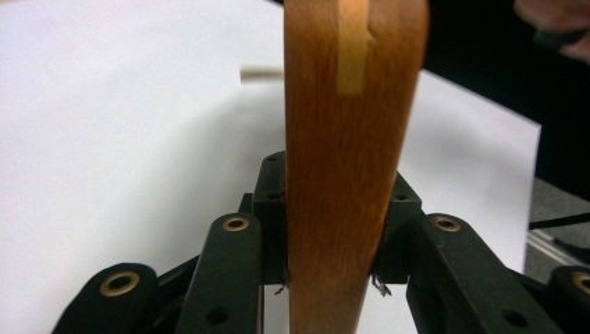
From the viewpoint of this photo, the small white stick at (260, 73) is 282mm away.
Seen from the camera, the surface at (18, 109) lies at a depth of 208mm.
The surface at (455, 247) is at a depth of 65mm.
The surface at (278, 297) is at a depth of 160mm.
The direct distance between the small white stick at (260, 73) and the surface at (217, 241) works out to 239mm.
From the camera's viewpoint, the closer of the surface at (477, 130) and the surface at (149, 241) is the surface at (149, 241).
